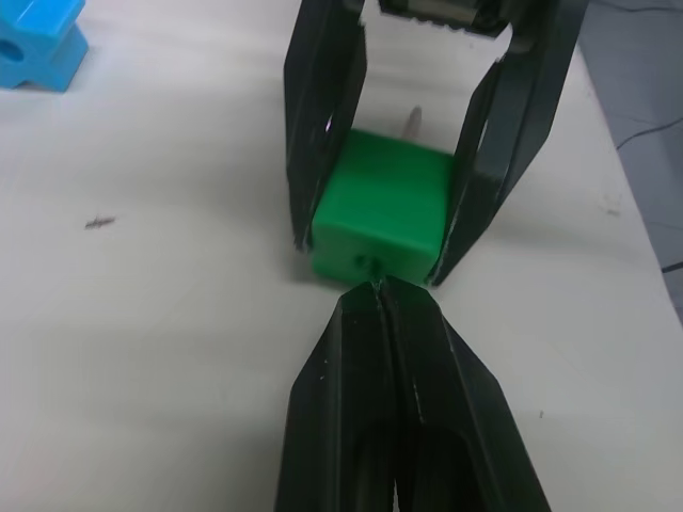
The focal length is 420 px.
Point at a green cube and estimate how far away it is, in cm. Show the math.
Pixel: (380, 213)
Endpoints: (322, 199), (444, 225)
Apparent span = √((444 − 322)² + (225 − 199)²) = 125 px
True span ≈ 2.7 cm
Distance from the camera = focal length × true span ÷ apparent span = 420 × 2.7 ÷ 125 = 9.1 cm
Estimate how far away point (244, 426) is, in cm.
8.9
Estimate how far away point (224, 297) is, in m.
0.11
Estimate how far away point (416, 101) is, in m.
0.15
